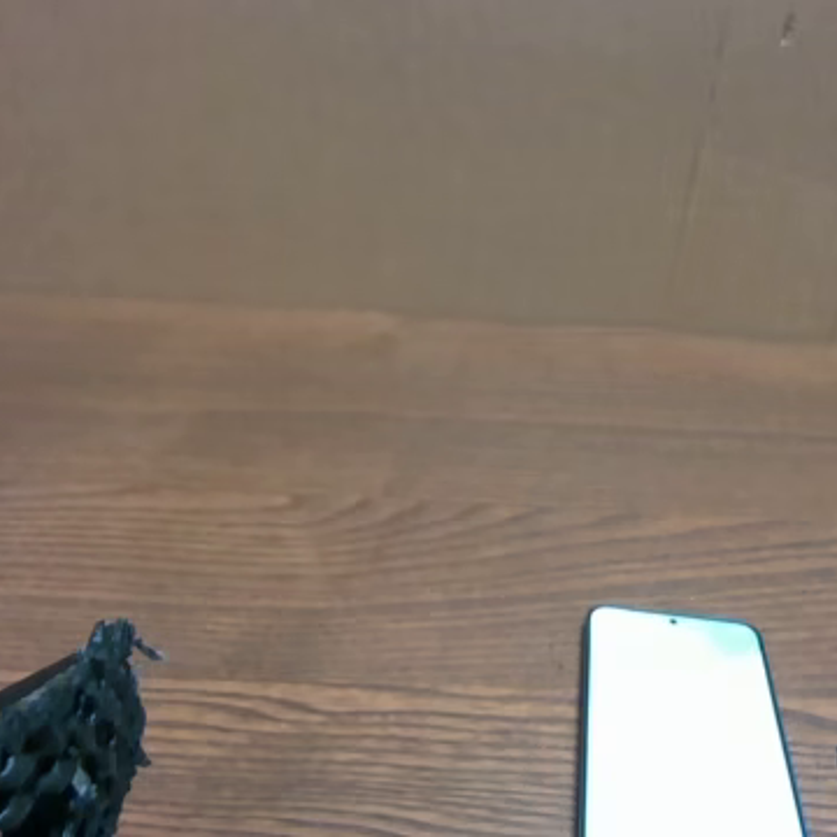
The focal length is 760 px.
the phone at (687, 768) height off gripper centerline, wrist view = Down 16 cm.
the phone at (687, 768) depth value = 27 cm.
the phone at (687, 768) lateral offset = Right 6 cm.
